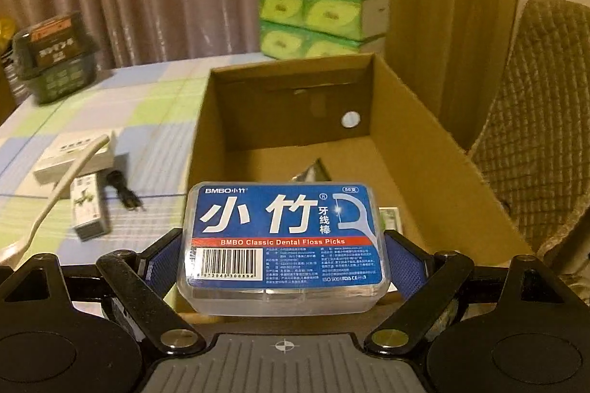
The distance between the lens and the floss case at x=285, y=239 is 12.8 centimeters.
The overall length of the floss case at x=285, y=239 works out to 7.6 centimeters.
